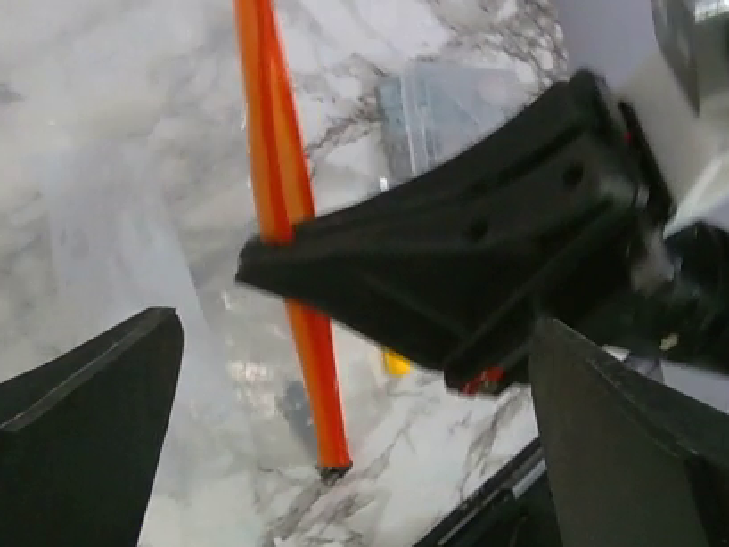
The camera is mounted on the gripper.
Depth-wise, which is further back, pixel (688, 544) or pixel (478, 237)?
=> Pixel (478, 237).
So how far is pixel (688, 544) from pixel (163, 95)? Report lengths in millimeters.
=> 400 millimeters.
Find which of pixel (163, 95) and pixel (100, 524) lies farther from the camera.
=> Pixel (163, 95).
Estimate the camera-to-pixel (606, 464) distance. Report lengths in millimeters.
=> 100 millimeters.
